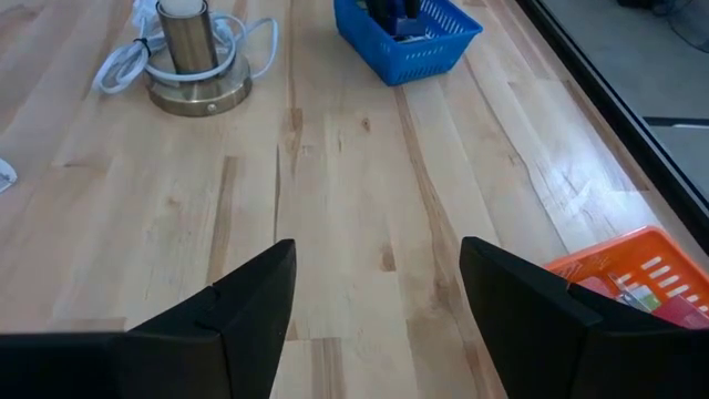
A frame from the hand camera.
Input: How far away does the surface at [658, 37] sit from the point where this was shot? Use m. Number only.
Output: 2.478
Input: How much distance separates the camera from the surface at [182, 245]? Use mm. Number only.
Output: 258
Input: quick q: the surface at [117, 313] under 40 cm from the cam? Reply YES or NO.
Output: YES
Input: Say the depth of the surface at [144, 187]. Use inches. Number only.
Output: 11.0
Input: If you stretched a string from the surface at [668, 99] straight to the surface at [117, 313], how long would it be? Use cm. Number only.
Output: 270.8
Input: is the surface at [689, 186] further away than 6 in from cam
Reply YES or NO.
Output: YES
